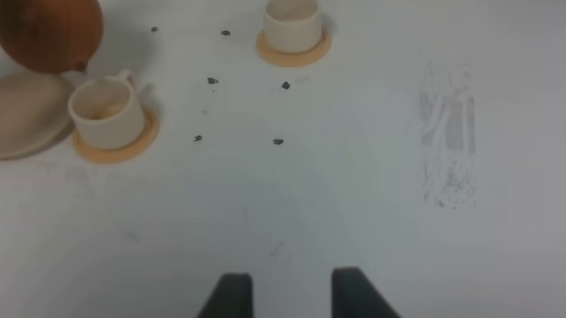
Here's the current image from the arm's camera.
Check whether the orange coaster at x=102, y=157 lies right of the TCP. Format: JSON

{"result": false}

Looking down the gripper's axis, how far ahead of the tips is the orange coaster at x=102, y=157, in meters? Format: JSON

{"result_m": 0.285}

